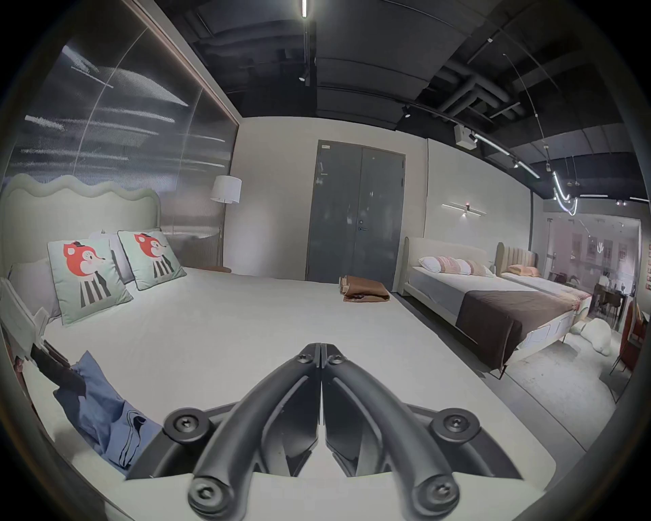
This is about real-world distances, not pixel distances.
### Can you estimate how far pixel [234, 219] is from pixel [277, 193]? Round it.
0.8 m

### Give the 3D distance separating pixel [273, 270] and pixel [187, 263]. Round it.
1.3 m

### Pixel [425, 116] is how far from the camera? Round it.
2.6 m

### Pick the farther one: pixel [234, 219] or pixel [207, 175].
Pixel [234, 219]

